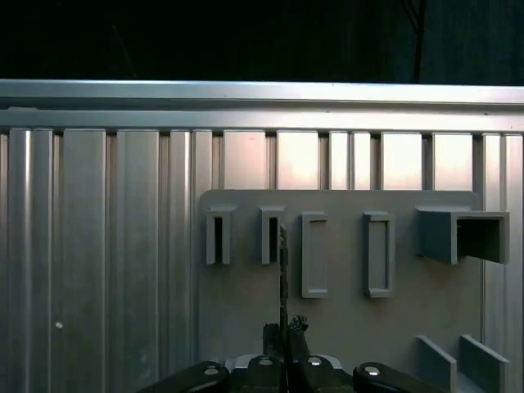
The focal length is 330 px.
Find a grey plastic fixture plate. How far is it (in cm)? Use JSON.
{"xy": [434, 303], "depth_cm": 23.8}
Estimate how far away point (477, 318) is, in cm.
23.9
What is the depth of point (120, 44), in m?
1.043
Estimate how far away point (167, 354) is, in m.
0.239
